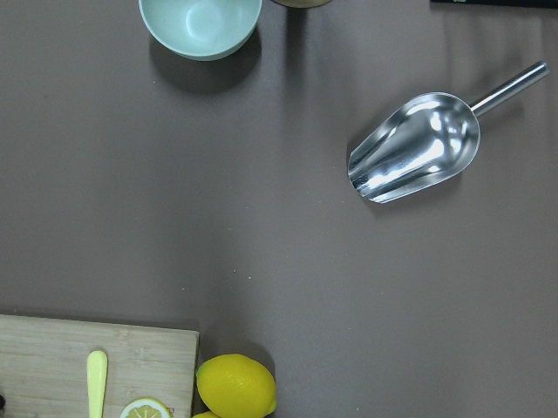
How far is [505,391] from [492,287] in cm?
12.1

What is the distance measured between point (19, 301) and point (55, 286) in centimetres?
4.6

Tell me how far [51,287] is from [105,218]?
0.336ft

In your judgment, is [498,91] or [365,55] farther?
[365,55]

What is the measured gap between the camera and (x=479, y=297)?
1.560 ft

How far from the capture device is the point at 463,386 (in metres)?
0.470

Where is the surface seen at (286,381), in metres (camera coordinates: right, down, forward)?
(0.007, 0.203, 0.470)

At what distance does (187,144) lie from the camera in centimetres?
48.4

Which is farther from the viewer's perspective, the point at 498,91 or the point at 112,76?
the point at 112,76

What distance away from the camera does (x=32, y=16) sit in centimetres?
49.1

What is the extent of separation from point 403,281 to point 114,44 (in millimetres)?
450

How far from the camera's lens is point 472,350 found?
0.472m

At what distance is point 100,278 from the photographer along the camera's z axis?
47.5cm

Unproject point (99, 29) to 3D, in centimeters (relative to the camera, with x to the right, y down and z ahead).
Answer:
(-22.0, -21.8, 49.1)

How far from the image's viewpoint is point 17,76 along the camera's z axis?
48.7cm

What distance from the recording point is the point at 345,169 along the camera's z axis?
484 millimetres

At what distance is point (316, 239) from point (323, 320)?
0.096 metres

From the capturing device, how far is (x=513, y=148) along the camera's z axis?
0.485m

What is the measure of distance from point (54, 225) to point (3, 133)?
12.9 cm

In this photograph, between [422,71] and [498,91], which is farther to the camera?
[422,71]

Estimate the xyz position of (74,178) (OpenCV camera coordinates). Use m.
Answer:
(-0.245, -0.034, 0.481)
